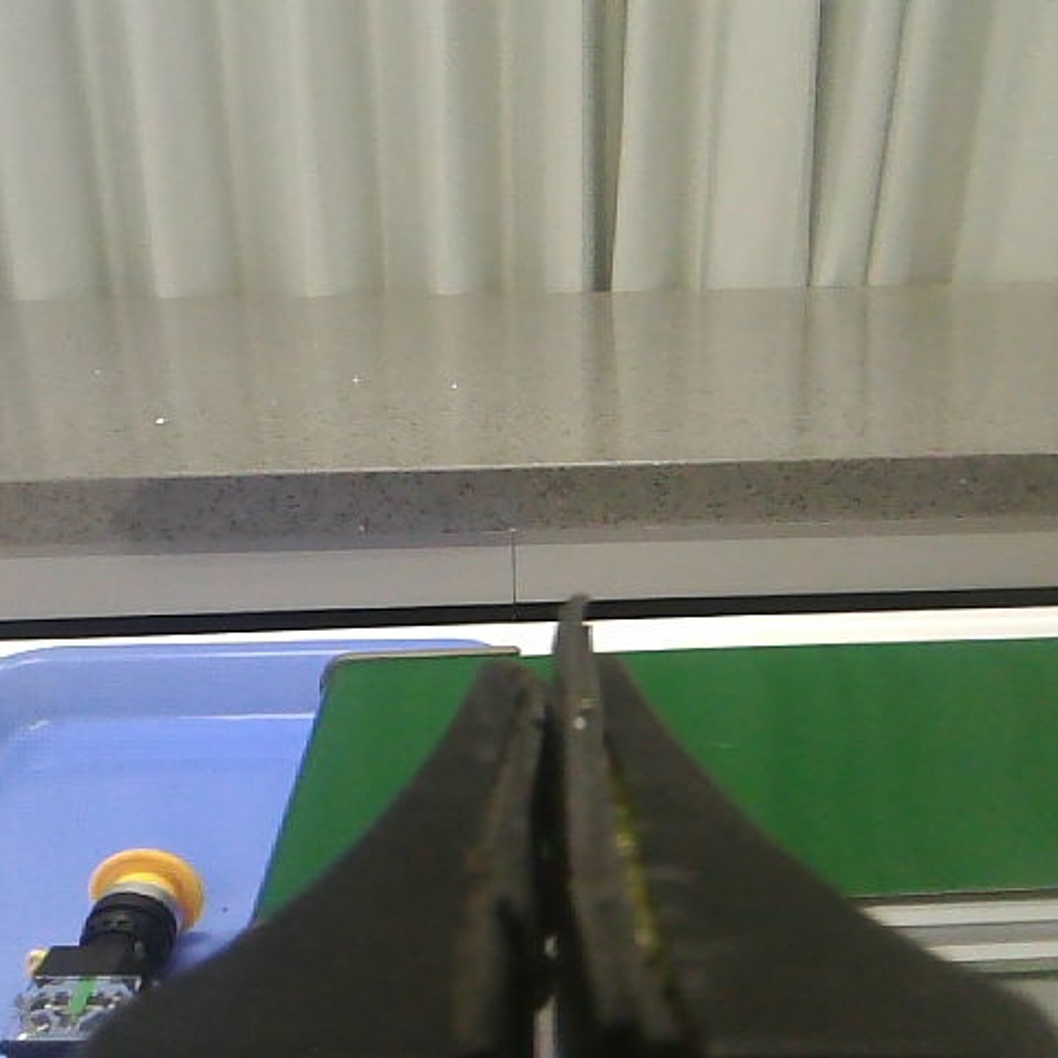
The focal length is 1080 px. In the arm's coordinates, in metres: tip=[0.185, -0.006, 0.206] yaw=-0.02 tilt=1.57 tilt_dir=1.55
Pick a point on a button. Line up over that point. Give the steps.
Button: at (131, 911)
Spot straight below the gripper: below the picture
Error right in the picture: about -0.130 m
Error up in the picture: about 0.186 m
Picture right, in the arm's axes = (cos(yaw), sin(yaw)) = (cos(-0.02), sin(-0.02)) = (1.000, -0.020)
Picture up, in the arm's axes = (-sin(yaw), cos(yaw)) = (0.020, 1.000)
Move = error right * picture right + error up * picture up = -0.130 * (1.000, -0.020) + 0.186 * (0.020, 1.000) = (-0.126, 0.189) m
New position = tip + move = (0.185, -0.006) + (-0.126, 0.189) = (0.059, 0.183) m
Length of the move = sqrt((-0.126)^2 + 0.189^2) = 0.227 m
Already lined up (within 0.02 m)? 0.227 >= 0.02, so no
